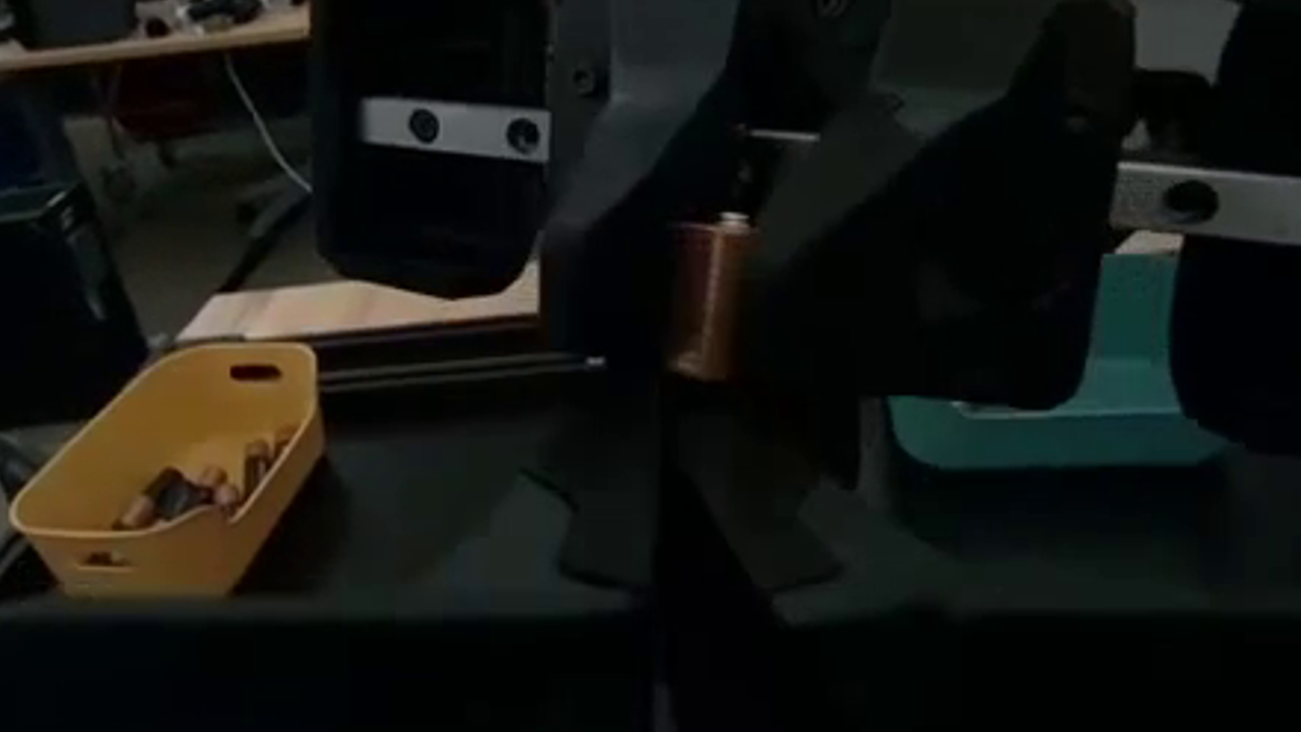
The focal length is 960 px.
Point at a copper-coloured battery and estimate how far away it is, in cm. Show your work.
Pixel: (709, 290)
Edges: (703, 382), (715, 220)
Size in pixels = sqrt((715 - 703)^2 + (382 - 220)^2) = 162 px
True size: about 1.6 cm
Depth = focal length * true size / size in pixels = 960 * 1.6 / 162 = 9.5 cm
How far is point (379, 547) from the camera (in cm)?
45.4
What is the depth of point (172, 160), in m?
3.90
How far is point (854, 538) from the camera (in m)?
0.06
